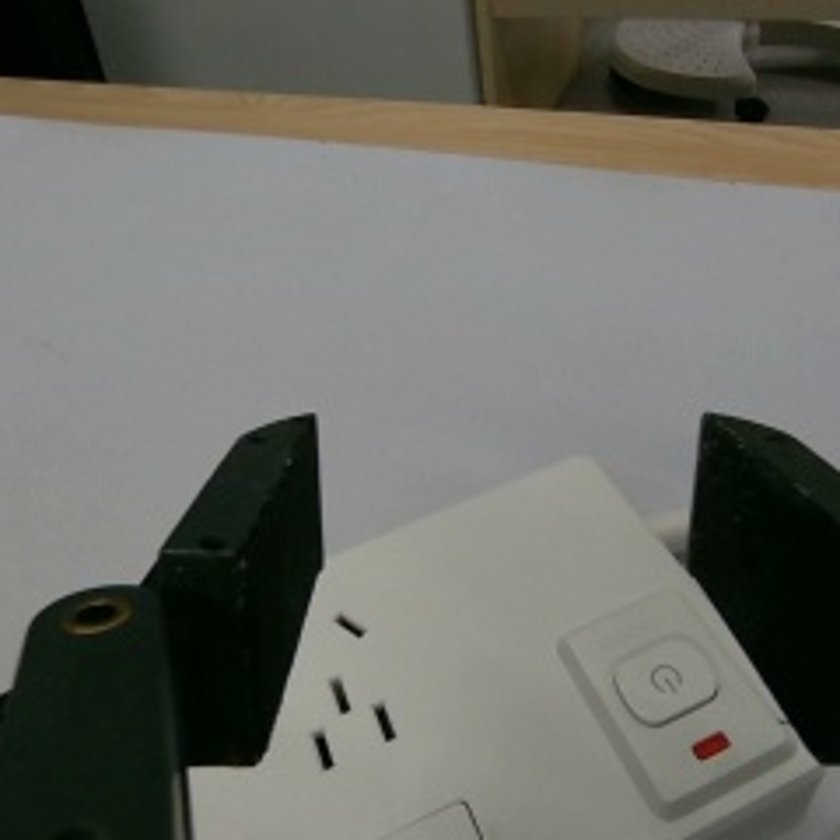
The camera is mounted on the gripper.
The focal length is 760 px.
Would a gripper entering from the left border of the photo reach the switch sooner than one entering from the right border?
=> no
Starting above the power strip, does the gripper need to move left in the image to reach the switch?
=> no
